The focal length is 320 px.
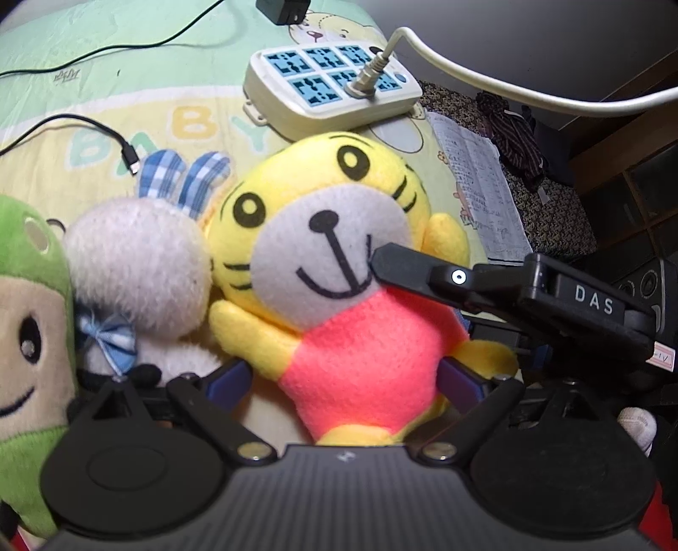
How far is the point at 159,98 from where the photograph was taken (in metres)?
0.18

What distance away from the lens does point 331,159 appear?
0.13m

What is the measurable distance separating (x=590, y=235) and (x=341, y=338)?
1032 millimetres

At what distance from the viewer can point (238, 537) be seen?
3.5 cm

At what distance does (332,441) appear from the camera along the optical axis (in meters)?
0.13

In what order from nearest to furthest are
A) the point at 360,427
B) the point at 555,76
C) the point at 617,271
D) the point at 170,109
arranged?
the point at 360,427
the point at 170,109
the point at 555,76
the point at 617,271

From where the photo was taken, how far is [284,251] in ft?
0.41

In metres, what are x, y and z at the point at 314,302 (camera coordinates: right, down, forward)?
(-0.014, 0.008, 0.129)

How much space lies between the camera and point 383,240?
134mm

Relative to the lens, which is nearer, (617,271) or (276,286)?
(276,286)

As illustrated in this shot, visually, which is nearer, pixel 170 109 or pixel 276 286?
pixel 276 286

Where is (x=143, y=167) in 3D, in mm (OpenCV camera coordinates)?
(-118, -66, 144)

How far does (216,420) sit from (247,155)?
188 mm

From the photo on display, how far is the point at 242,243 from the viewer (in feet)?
0.41

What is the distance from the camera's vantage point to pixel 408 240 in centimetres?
14.1

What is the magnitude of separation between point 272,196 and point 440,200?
0.19 m

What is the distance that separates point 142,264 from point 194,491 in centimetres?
8.2
